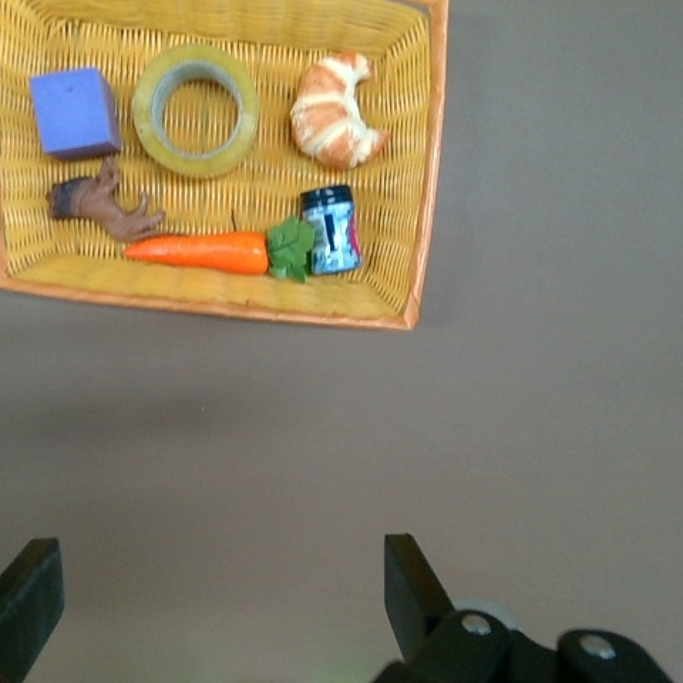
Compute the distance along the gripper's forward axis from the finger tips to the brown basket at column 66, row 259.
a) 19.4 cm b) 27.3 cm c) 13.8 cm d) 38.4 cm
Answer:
d) 38.4 cm
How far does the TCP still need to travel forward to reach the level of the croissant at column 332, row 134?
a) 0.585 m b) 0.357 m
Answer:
b) 0.357 m
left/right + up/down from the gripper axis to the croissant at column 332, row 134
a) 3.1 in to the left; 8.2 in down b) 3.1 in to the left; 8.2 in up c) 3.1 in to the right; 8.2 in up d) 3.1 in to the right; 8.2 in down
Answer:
c) 3.1 in to the right; 8.2 in up
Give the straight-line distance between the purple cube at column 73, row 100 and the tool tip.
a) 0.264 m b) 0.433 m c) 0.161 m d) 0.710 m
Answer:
b) 0.433 m
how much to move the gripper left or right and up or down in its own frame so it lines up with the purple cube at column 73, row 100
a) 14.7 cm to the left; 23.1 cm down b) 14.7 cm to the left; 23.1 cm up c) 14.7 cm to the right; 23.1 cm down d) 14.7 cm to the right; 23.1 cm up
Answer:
b) 14.7 cm to the left; 23.1 cm up
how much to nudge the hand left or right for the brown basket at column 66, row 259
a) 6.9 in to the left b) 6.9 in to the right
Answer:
a) 6.9 in to the left
